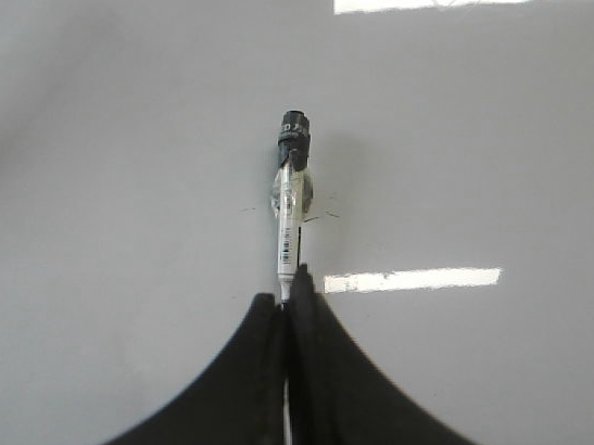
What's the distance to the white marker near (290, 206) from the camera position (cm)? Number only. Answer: 34.7
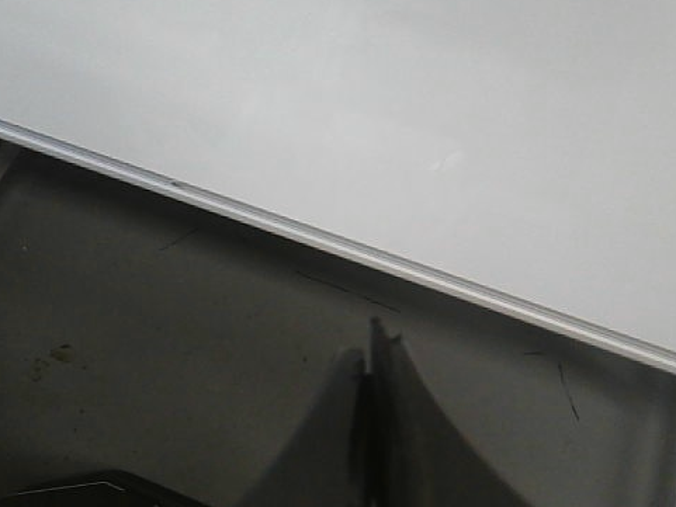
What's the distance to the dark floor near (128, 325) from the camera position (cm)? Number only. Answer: 124.3
